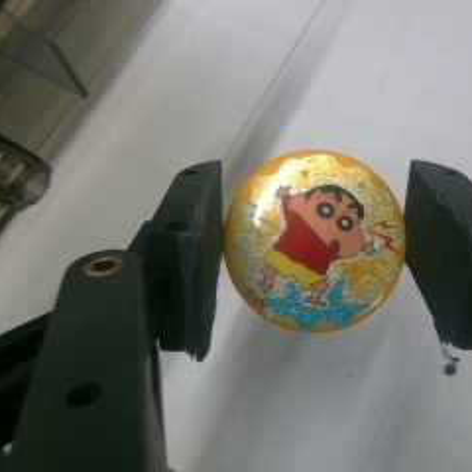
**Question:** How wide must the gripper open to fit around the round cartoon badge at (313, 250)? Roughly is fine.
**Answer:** About 4 cm.

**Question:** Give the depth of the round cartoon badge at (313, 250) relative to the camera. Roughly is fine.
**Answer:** It's about 9 cm away.

